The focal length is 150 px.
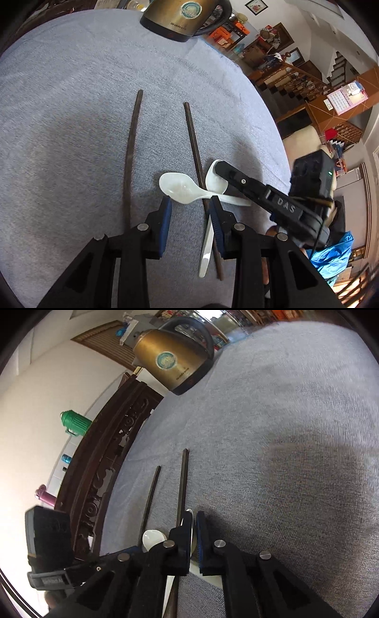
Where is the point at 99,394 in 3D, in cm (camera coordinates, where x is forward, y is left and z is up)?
(140.8, 121.4, 109.3)

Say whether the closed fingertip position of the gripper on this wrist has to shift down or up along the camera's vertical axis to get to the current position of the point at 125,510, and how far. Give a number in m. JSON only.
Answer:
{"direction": "down", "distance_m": 0.036}

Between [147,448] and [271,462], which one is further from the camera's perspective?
[147,448]

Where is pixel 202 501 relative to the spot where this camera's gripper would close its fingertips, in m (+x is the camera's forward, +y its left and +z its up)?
(0.005, -0.009, 0.014)

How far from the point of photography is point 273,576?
0.048 meters

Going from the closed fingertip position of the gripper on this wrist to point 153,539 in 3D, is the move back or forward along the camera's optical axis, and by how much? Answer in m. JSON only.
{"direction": "forward", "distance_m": 0.029}

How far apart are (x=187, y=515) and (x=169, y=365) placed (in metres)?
0.337

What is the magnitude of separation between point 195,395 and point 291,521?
28.0 cm

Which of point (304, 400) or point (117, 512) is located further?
point (117, 512)

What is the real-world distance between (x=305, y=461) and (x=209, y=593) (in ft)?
0.389

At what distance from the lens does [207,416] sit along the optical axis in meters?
0.192

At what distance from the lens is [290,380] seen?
103 millimetres

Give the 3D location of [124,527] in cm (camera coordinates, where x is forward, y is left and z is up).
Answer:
(25.7, 13.4, -9.9)

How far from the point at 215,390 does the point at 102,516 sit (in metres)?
0.547

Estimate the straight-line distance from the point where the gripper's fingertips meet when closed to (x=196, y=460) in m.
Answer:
0.068

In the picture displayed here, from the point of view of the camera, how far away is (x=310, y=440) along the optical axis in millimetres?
76

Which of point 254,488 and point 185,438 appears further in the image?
point 185,438

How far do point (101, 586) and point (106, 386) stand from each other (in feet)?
7.363

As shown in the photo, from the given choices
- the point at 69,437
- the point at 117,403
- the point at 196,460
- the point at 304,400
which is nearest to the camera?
the point at 304,400

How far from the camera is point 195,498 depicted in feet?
0.470

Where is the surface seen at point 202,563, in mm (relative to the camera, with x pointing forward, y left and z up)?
(67, -5, -45)

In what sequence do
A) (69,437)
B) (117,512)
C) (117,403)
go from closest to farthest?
(117,512) → (117,403) → (69,437)

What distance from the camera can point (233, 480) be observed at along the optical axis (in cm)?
11.7

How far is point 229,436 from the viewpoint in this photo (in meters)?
0.143

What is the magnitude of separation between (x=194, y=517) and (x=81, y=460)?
1.741 feet

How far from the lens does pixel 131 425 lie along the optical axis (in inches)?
24.12

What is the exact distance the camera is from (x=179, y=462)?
195 mm
